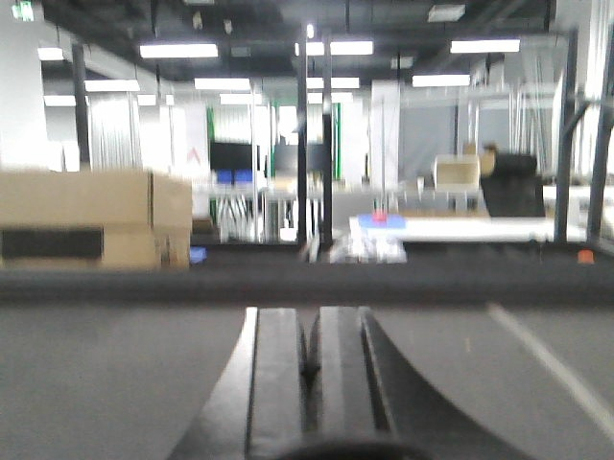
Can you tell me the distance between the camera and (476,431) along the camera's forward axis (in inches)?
2.80

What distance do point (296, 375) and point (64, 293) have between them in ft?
3.700

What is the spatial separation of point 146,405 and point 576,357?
0.607 m

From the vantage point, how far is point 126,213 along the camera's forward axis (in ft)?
3.450

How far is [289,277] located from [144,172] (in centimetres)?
38.9

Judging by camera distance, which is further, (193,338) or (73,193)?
(73,193)

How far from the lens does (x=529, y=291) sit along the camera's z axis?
3.213 ft

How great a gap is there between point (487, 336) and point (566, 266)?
305 millimetres

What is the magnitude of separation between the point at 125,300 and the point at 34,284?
21.0 centimetres

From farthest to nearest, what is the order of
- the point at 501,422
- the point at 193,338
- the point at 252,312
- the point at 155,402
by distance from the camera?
the point at 193,338, the point at 155,402, the point at 501,422, the point at 252,312

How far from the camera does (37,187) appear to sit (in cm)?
104.0

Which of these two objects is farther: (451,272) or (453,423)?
(451,272)

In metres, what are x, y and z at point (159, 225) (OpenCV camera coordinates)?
(-0.366, 0.029, 1.187)

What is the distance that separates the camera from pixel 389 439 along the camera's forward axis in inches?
2.67

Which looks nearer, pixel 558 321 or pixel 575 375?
pixel 575 375

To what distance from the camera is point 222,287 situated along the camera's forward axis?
1025 mm

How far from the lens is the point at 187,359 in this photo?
75.4 centimetres

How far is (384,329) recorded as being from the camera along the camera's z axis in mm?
850

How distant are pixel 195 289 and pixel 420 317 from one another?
1.563ft

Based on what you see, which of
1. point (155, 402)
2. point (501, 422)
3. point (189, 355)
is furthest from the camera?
point (189, 355)

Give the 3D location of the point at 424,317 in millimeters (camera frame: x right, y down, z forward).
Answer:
(224, 197, 904)

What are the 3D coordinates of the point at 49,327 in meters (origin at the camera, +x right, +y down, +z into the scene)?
(-0.509, 0.225, 0.949)

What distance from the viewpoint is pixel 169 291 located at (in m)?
1.038
